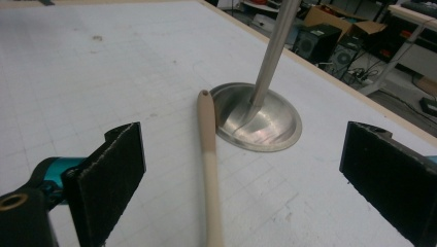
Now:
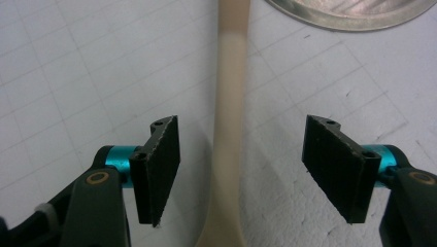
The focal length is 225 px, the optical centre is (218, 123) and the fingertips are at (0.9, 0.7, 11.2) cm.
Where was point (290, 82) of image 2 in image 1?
[239, 176]
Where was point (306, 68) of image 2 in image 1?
[246, 169]
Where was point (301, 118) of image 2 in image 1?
[247, 194]
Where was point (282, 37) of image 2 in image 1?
[232, 155]
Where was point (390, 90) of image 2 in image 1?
[287, 178]
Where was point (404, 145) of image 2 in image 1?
[299, 204]
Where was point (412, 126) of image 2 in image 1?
[301, 194]
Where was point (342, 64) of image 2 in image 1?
[263, 166]
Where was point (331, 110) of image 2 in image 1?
[262, 189]
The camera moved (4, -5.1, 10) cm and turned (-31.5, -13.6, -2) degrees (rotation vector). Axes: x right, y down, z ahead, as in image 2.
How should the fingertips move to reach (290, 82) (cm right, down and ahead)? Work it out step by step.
Match in image 1: (239, 176)
Lens distortion: small
Corrected for the turn = (239, 176) rotated by (31.5, 13.6, 2) degrees = (298, 49)
Disparity in y = 49 - 82 = -33 px
Pixels from centre = 49 - 123 = -74 px
Depth = (focal length × move down - pixels from centre × move ahead) / disparity = (225 × (-5.1) - (-74) × 10) / (-33) = (-1147.5 - (-740)) / (-33) = -407.5 / (-33) = 12.3 cm
Right of the camera = (x - centre x) × depth / focal length = (290 - 218) × 12.3 / 225 = 3.9 cm
Down from the camera = (y - centre y) × depth / focal length = (82 - 123) × 12.3 / 225 = -2.2 cm
Offset = (right, down, depth) - fingertips = (3.9, -2.2, 12.3) - (0.9, 0.7, 11.2) = (3.0, -2.9, 1.1) cm
Would the fingertips close on that exact spot? no
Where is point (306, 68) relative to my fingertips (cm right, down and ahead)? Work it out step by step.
Match in image 1: (246, 169)
Lens distortion: small
Corrected for the turn = (246, 169) rotated by (31.5, 13.6, 2) degrees = (307, 42)
Disparity in y = 42 - 68 = -26 px
Pixels from centre = 42 - 123 = -81 px
Depth = (focal length × move down - pixels from centre × move ahead) / disparity = (225 × (-5.1) - (-81) × 10) / (-26) = (-1147.5 - (-810)) / (-26) = -337.5 / (-26) = 13.0 cm
Right of the camera = (x - centre x) × depth / focal length = (306 - 218) × 13.0 / 225 = 5.1 cm
Down from the camera = (y - centre y) × depth / focal length = (68 - 123) × 13.0 / 225 = -3.2 cm
Offset = (right, down, depth) - fingertips = (5.1, -3.2, 13.0) - (0.9, 0.7, 11.2) = (4.2, -3.9, 1.8) cm
Would the fingertips close on that exact spot? no
